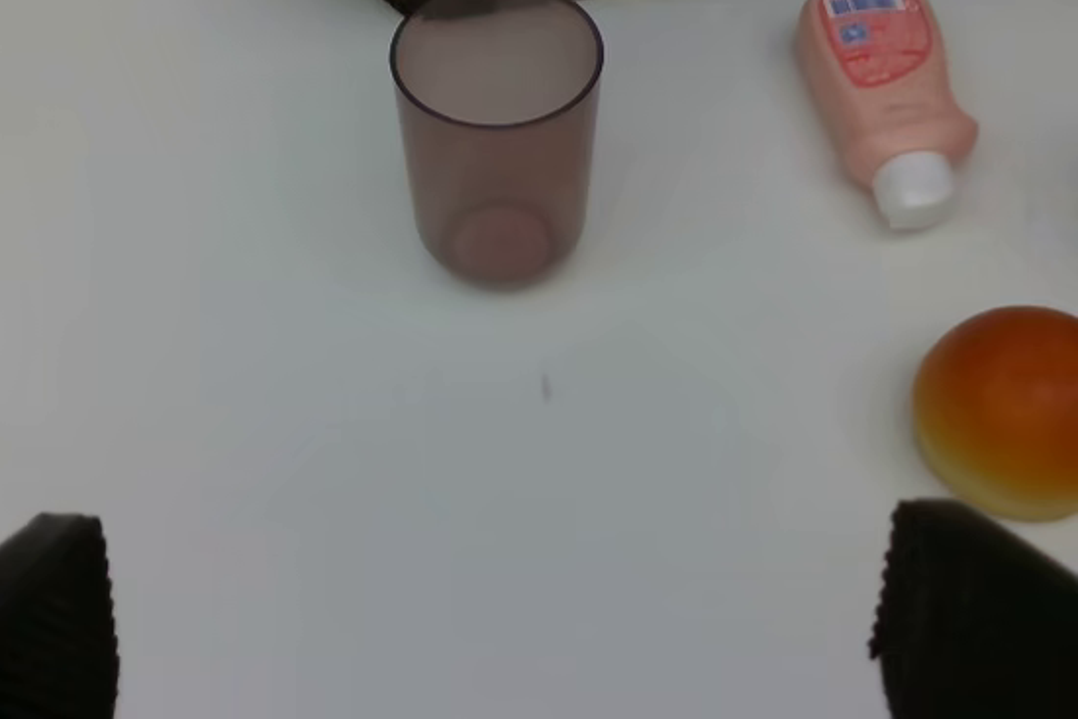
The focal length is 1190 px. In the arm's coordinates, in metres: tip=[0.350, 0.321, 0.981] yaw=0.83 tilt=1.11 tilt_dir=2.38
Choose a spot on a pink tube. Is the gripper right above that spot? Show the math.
Pink tube: pixel (879, 96)
Where the gripper would land: below the picture
Offset right in the picture ≈ 0.159 m
Offset up in the picture ≈ 0.273 m
Picture right, in the arm's axes = (cos(yaw), sin(yaw)) = (cos(0.83), sin(0.83)) = (0.675, 0.738)
Picture up, in the arm's axes = (-sin(yaw), cos(yaw)) = (-0.738, 0.675)
Move = offset right × picture right + offset up × picture up = 0.159 × (0.675, 0.738) + 0.273 × (-0.738, 0.675) = (-0.094, 0.302) m
New position = tip + move = (0.350, 0.321) + (-0.094, 0.302) = (0.256, 0.623) m
Distance to move = √((-0.094)² + 0.302²) = 0.316 m
Lined up (within 0.02 m)? 0.316 ≥ 0.02, so no
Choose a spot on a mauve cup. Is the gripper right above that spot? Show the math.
Mauve cup: pixel (498, 132)
Where the gripper would land: below the picture
Offset right in the picture ≈ 0.013 m
Offset up in the picture ≈ 0.202 m
Picture right, in the arm's axes = (cos(yaw), sin(yaw)) = (cos(0.83), sin(0.83)) = (0.675, 0.738)
Picture up, in the arm's axes = (-sin(yaw), cos(yaw)) = (-0.738, 0.675)
Move = offset right × picture right + offset up × picture up = 0.013 × (0.675, 0.738) + 0.202 × (-0.738, 0.675) = (-0.140, 0.146) m
New position = tip + move = (0.350, 0.321) + (-0.140, 0.146) = (0.210, 0.467) m
Distance to move = √((-0.140)² + 0.146²) = 0.202 m
Lined up (within 0.02 m)? 0.202 ≥ 0.02, so no
